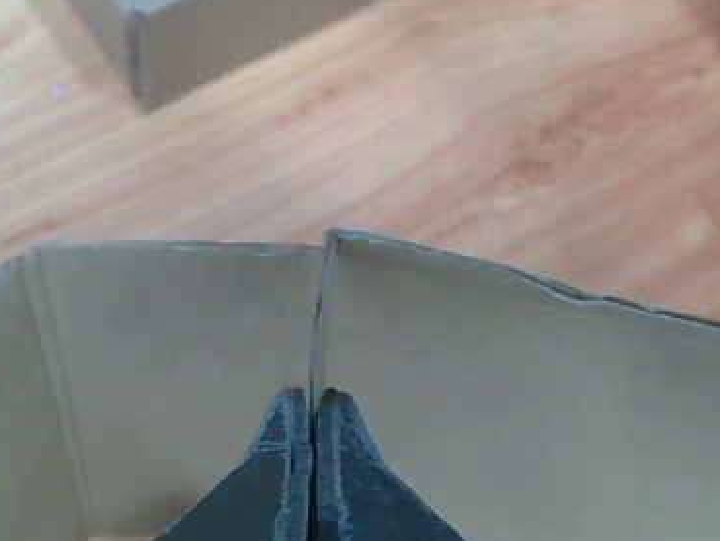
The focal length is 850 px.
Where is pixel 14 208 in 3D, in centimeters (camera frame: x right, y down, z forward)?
(-14.8, -2.7, 35.6)

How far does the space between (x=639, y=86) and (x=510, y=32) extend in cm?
7.3

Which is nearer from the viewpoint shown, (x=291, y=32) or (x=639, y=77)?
(x=291, y=32)

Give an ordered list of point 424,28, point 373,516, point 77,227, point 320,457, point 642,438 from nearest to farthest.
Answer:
point 373,516, point 320,457, point 642,438, point 77,227, point 424,28

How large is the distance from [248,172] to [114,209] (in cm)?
6.3

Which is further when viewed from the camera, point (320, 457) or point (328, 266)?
point (328, 266)

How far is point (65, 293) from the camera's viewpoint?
0.20 meters

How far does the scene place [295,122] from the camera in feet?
1.31

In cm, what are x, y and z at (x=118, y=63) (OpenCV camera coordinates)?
(-10.8, -9.2, 37.5)

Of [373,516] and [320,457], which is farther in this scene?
[320,457]

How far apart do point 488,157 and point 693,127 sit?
4.58 inches

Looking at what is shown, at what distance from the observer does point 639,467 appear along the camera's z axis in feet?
0.71

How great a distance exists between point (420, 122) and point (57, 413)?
242 millimetres

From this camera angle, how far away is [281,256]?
0.603ft

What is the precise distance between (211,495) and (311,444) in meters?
0.03

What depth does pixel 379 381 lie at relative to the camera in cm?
19.2

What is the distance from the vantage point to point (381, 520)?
8.9cm

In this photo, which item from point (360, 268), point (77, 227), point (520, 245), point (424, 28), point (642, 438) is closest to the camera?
point (360, 268)

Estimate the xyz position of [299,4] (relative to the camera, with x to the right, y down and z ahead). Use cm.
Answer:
(-2.8, -12.2, 39.2)

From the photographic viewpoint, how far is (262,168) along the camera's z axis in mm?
387

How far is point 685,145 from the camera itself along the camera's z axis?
1.448ft

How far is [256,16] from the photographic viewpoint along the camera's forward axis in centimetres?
37.9

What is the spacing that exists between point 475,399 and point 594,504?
5.2 cm
